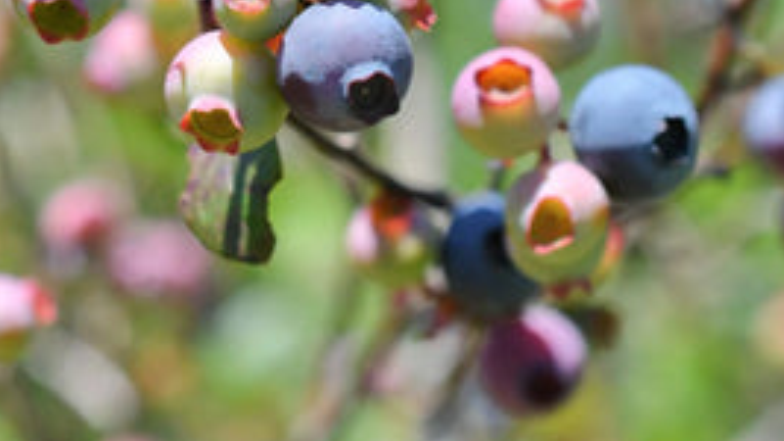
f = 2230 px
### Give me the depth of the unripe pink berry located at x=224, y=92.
20.5cm

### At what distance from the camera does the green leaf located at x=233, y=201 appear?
21.7cm

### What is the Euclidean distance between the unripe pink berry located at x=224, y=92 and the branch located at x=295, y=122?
1.1cm

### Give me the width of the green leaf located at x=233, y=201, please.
0.9cm

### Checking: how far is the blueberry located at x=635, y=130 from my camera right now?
21.9cm

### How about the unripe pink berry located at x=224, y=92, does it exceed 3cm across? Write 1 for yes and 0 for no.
0

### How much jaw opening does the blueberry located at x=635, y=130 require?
1.4cm

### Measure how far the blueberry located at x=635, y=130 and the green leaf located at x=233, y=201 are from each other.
4.0cm

